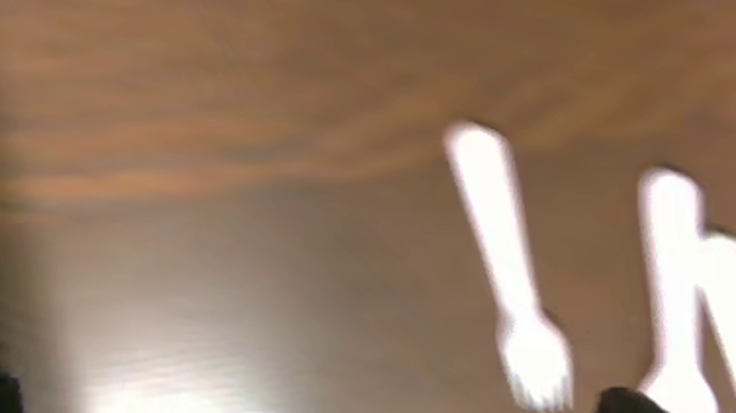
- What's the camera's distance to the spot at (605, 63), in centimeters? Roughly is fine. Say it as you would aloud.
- Thirty-six centimetres.
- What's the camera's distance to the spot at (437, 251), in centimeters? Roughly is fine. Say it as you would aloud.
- Thirty-five centimetres.
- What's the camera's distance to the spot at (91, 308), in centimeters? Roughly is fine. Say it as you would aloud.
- Thirty-four centimetres.
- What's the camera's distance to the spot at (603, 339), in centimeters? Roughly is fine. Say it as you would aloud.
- Thirty-six centimetres.
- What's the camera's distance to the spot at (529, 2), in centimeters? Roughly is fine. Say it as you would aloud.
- Thirty-five centimetres.
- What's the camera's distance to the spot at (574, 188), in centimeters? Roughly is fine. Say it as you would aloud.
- Thirty-six centimetres.
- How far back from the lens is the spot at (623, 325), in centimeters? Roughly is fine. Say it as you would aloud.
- Thirty-six centimetres.
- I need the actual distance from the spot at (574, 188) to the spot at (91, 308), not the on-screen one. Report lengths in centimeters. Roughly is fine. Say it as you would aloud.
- Twenty-seven centimetres.
